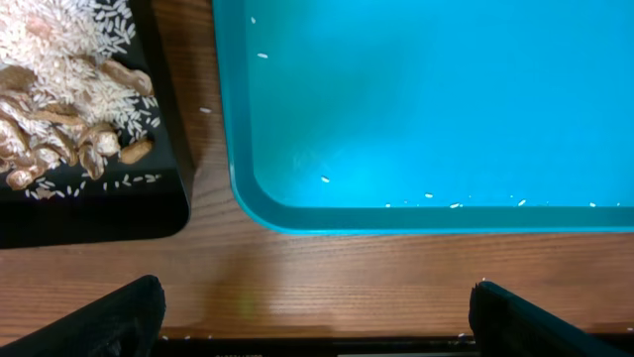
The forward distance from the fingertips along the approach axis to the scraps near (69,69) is 11.1 centimeters.
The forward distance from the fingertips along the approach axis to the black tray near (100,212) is 12.0 centimeters.
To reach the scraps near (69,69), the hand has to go left.
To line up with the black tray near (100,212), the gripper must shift left.
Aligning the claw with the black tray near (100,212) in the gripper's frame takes 15.3 centimeters left and 4.8 centimeters down.
